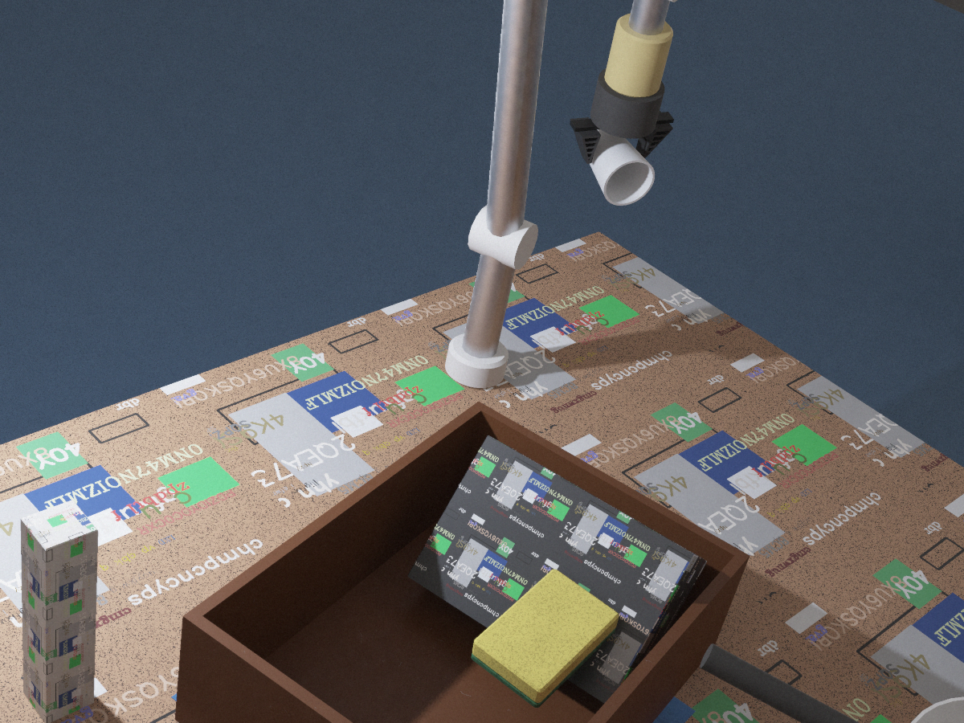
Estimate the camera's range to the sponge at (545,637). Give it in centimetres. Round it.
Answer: It's about 114cm away.
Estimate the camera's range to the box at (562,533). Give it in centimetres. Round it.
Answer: Depth: 122cm.
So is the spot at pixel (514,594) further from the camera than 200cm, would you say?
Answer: no
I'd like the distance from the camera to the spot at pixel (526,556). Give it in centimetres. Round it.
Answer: It's 122cm away.
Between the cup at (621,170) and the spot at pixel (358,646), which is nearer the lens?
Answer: Going with the spot at pixel (358,646).
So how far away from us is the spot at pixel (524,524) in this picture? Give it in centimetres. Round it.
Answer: The depth is 123cm.
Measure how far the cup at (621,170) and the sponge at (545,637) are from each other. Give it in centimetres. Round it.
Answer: Around 79cm.
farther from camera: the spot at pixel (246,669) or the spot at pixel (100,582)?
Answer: My answer is the spot at pixel (100,582).
